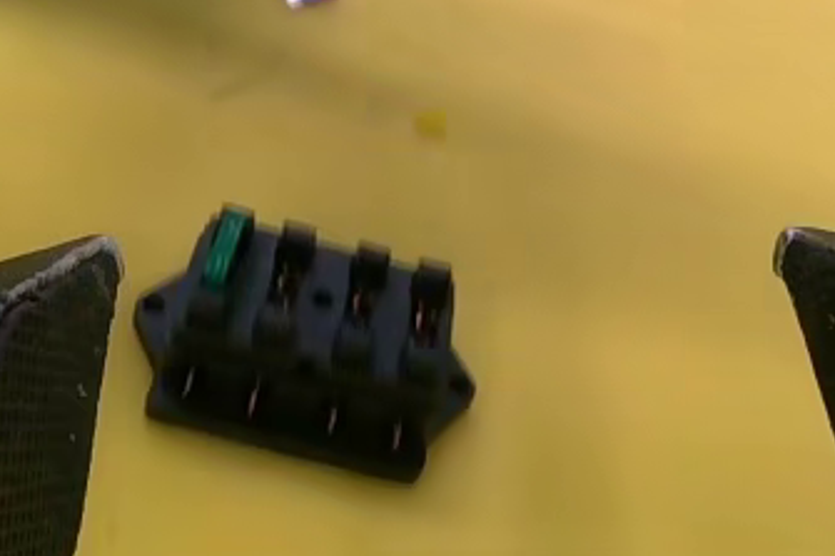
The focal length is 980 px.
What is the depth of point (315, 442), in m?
0.216
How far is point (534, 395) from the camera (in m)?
0.246
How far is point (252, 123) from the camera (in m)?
0.291
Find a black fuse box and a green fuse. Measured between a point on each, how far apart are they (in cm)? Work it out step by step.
Black fuse box: at (302, 347), depth ≈ 21.1 cm
Green fuse: at (235, 223), depth ≈ 21.8 cm
Difference across the image ≈ 3.1 cm
Depth difference = 21.8 - 21.1 = 0.7 cm
Straight-line distance = √(difference across the image² + depth difference²) = √(3.1² + 0.7²) = 3.2 cm
